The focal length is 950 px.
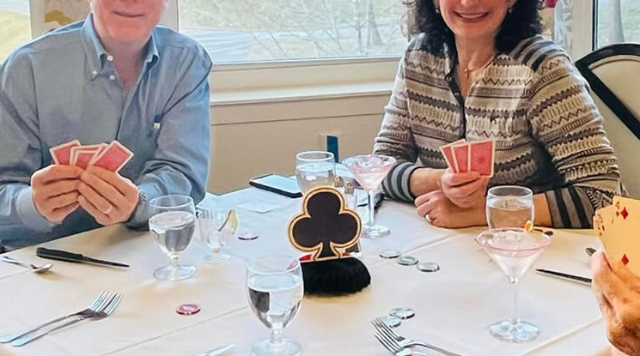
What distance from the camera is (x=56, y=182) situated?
1865 mm

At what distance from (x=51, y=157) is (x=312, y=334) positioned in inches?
38.8

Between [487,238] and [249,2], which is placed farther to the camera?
[249,2]

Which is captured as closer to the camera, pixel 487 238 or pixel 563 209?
pixel 487 238

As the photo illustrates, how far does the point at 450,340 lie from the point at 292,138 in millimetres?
2101

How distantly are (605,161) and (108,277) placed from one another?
108 centimetres

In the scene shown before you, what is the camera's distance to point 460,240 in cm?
192

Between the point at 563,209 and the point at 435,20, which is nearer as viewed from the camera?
the point at 563,209

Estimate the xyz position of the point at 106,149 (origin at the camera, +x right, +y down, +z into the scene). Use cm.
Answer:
(-42, -5, 185)

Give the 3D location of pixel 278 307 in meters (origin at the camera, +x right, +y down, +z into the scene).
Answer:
(-0.06, 0.18, 1.35)

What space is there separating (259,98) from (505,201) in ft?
6.07

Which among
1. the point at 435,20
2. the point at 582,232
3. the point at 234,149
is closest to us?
the point at 582,232

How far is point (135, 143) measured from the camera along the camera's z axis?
2.31m

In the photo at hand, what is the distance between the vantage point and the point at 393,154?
2456 mm

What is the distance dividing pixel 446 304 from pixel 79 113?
42.2 inches

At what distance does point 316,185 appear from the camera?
6.12 feet

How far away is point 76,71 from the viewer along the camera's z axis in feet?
7.35

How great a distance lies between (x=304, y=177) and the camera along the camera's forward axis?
1903mm

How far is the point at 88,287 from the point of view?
66.4 inches

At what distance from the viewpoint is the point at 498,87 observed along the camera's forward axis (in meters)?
2.27

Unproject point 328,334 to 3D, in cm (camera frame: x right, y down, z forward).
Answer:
(1, 24, 145)

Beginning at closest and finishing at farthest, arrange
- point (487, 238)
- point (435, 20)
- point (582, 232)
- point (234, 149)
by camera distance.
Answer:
point (487, 238), point (582, 232), point (435, 20), point (234, 149)

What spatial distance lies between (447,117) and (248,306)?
98 centimetres
